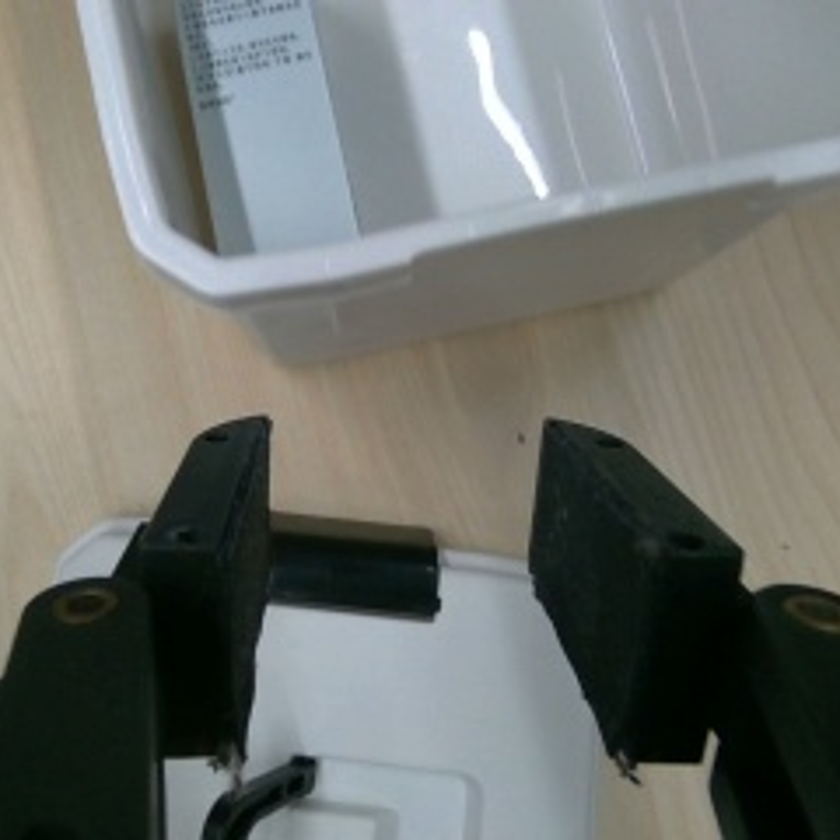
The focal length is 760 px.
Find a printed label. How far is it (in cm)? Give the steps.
Pixel: (271, 124)
Opposite edges: (198, 131), (329, 107)
Size in the image = sqrt((329 - 198)^2 + (131 - 107)^2) = 133 px
Physical size: about 3.3 cm
Distance from the camera = focal length * physical size / size in the image = 760 * 3.3 / 133 = 18.9 cm
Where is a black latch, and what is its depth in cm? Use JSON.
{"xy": [355, 575], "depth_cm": 23.5}
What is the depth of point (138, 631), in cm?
6.5
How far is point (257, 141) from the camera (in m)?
0.186
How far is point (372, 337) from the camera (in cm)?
24.1
